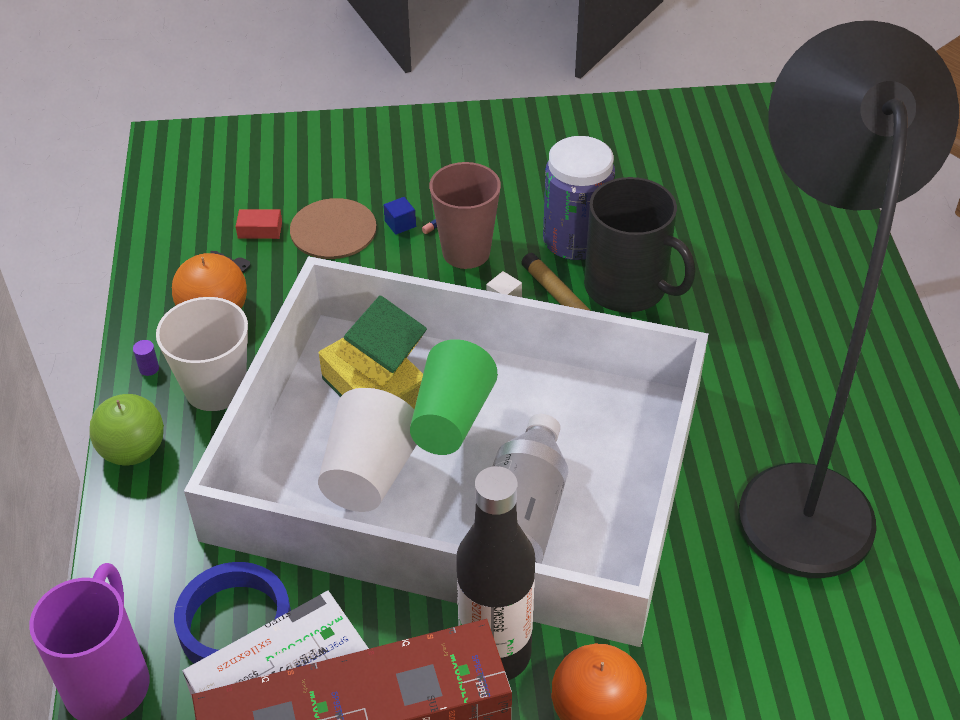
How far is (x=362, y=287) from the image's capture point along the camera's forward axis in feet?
4.35

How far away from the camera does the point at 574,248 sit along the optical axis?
4.633ft

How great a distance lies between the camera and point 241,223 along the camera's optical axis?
1.45 m

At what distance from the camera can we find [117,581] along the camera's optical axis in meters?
1.10

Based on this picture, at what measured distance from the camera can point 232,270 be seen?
1.34 m

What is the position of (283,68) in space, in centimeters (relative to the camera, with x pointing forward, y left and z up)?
(284.5, 41.8, 62.0)

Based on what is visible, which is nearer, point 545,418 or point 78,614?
point 78,614

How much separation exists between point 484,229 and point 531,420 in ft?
0.83

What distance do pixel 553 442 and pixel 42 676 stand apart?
0.98 m

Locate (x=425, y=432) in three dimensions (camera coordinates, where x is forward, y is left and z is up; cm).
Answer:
(117.3, 4.8, -6.4)

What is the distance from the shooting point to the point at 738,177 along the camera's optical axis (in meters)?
1.52

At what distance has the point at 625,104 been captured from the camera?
1614 mm

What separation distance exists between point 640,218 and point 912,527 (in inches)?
16.44

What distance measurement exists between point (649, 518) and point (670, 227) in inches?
11.75

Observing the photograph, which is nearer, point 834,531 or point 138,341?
point 834,531

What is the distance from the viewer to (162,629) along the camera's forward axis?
3.713ft

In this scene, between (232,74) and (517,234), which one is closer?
(517,234)

